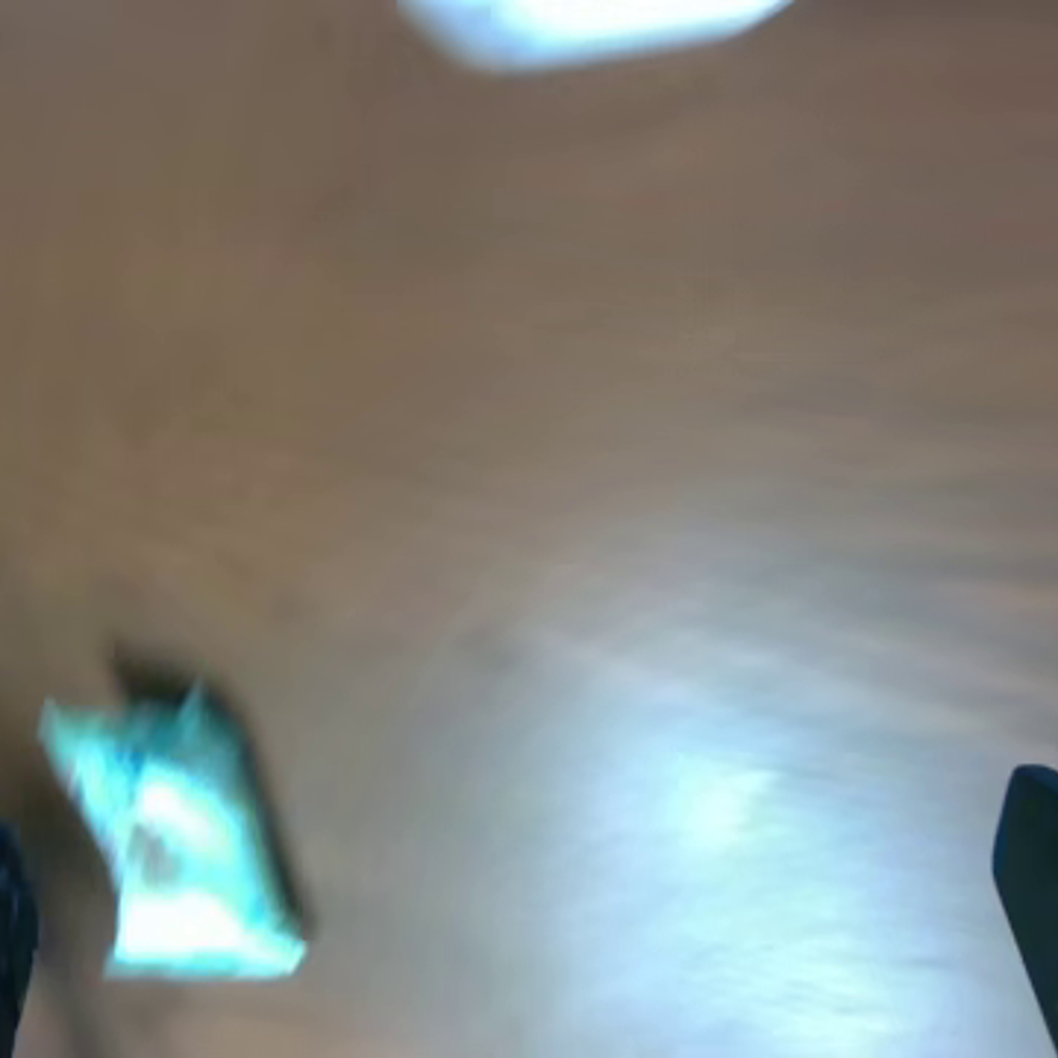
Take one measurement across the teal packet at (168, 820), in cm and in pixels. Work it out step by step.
Physical span ≈ 11.7 cm
Opposite edges: (136, 704), (211, 976)
Apparent span = √((211 − 136)² + (976 − 704)²) = 282 px
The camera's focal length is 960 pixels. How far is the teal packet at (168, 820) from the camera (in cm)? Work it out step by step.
Distance = focal length × physical span / apparent span = 960 × 11.7 / 282 = 39.8 cm
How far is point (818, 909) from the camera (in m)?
0.298
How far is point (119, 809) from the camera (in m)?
0.382
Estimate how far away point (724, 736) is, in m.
0.300
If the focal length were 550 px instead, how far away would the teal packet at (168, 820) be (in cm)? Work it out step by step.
Distance = focal length × physical span / apparent span = 550 × 11.7 / 282 = 22.8 cm
